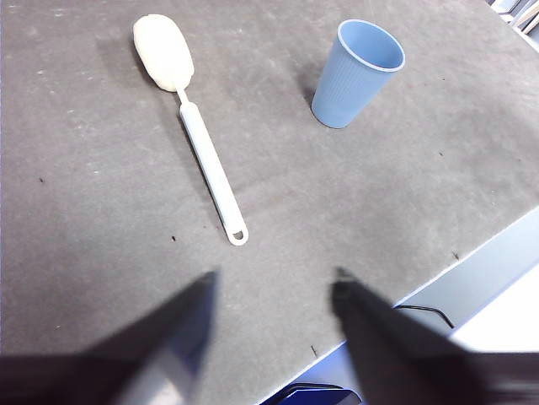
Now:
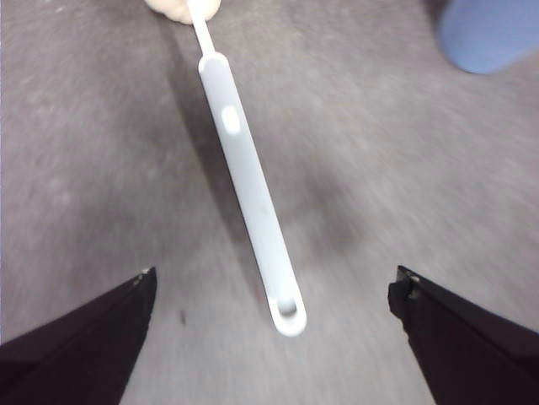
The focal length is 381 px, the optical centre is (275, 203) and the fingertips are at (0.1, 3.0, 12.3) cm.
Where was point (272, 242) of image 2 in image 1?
[227, 197]
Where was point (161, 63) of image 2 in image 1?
[154, 109]
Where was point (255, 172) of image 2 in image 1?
[216, 161]
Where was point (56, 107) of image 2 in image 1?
[89, 126]
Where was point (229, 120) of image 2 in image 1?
[199, 135]
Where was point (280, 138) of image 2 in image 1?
[227, 151]
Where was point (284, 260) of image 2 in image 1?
[235, 207]
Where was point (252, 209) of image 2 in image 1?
[214, 180]
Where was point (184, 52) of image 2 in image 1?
[167, 105]
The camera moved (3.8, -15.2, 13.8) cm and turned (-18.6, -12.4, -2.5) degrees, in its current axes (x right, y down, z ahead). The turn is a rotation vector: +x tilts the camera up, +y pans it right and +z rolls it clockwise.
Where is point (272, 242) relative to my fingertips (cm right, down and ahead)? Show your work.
Match in image 1: (227, 197)
Lens distortion: small
With the camera's turn undone = (227, 197) rotated by (18.6, 12.4, 2.5) degrees = (313, 67)
Disparity in y = 67 - 242 = -175 px
Pixels from centre = 67 - 203 = -136 px
Depth = (focal length × move down - pixels from centre × move ahead) / disparity = (381 × (-15.2) - (-136) × 13.8) / (-175) = (-5791.2 - (-1876.8)) / (-175) = -3914.4 / (-175) = 22.4 cm
Right of the camera = (x - centre x) × depth / focal length = (272 - 275) × 22.4 / 381 = -0.2 cm
Down from the camera = (y - centre y) × depth / focal length = (242 - 203) × 22.4 / 381 = 2.3 cm
Offset = (right, down, depth) - fingertips = (-0.2, 2.3, 22.4) - (0.1, 3.0, 12.3) = (-0.3, -0.7, 10.1) cm
Between the fingers? no
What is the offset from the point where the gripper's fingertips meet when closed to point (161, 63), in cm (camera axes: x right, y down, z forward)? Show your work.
Match in image 1: (154, 109)
Lens distortion: small
With the camera's turn undone = (154, 109) rotated by (18.6, 12.4, 2.5) degrees = (237, -35)
Disparity in y = -35 - 63 = -98 px
Pixels from centre = -35 - 203 = -238 px
Depth = (focal length × move down - pixels from centre × move ahead) / disparity = (381 × (-15.2) - (-238) × 13.8) / (-98) = (-5791.2 - (-3284.4)) / (-98) = -2506.8 / (-98) = 25.6 cm
Right of the camera = (x - centre x) × depth / focal length = (161 - 275) × 25.6 / 381 = -7.7 cm
Down from the camera = (y - centre y) × depth / focal length = (63 - 203) × 25.6 / 381 = -9.4 cm
Offset = (right, down, depth) - fingertips = (-7.7, -9.4, 25.6) - (0.1, 3.0, 12.3) = (-7.8, -12.4, 13.3) cm
Between the fingers? no
